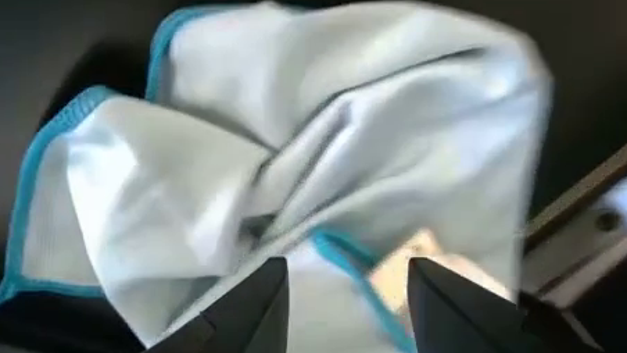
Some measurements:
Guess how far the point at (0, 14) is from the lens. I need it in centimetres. around 13.4 centimetres
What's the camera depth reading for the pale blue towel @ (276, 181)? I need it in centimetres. around 16.9 centimetres
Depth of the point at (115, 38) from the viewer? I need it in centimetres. around 14.6 centimetres
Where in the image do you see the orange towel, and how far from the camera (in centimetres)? no orange towel in this image
